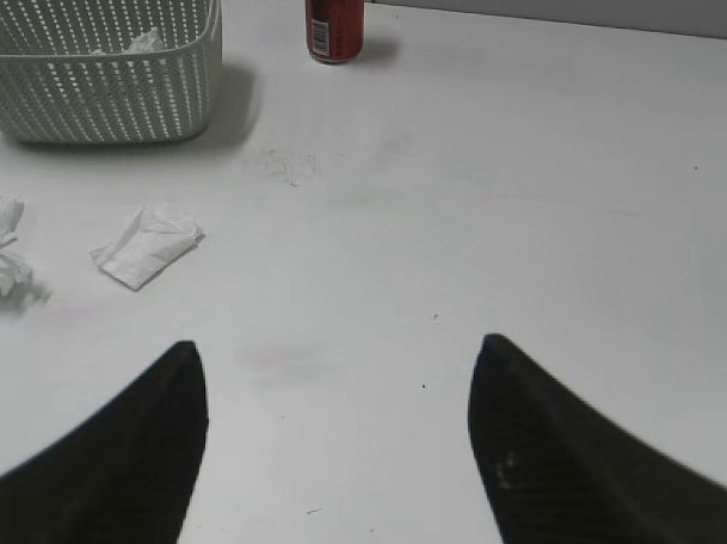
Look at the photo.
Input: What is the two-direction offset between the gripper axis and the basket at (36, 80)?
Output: 211 mm left, then 19 mm up.
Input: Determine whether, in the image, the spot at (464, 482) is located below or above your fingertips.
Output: Below.
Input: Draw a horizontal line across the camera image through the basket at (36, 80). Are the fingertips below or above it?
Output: Below.
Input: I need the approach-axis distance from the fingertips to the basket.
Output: 344 mm.
